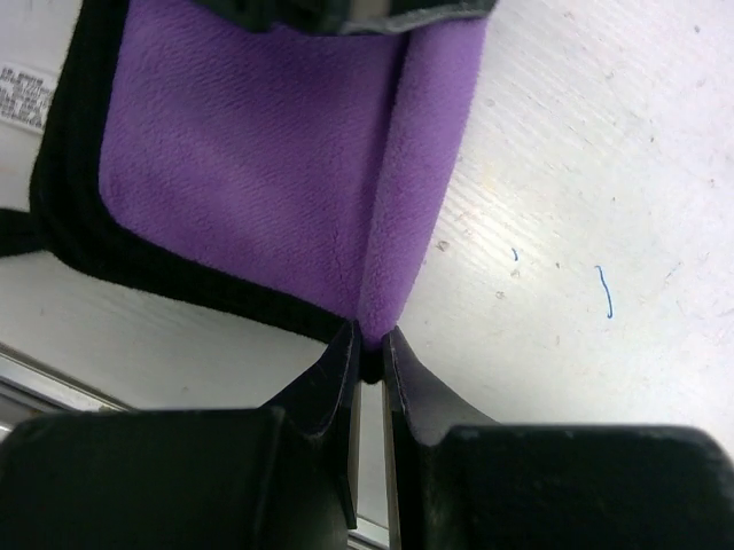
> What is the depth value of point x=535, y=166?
approximately 0.182 m
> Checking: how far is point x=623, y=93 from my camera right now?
approximately 0.182 m
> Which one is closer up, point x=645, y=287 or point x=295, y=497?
point x=295, y=497
